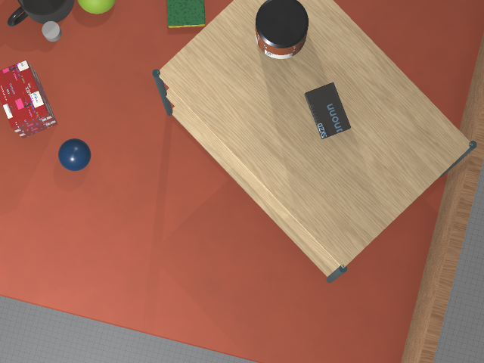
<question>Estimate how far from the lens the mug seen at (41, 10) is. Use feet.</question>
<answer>10.7</answer>
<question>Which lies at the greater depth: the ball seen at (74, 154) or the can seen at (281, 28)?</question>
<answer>ball</answer>
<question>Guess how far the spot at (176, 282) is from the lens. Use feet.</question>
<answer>10.6</answer>
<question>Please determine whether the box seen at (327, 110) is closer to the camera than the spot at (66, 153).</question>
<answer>Yes</answer>
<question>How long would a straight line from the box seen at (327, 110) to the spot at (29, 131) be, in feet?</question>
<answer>2.2</answer>
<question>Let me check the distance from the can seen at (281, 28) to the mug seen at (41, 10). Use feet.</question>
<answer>2.3</answer>
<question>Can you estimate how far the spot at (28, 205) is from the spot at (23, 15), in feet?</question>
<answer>1.0</answer>
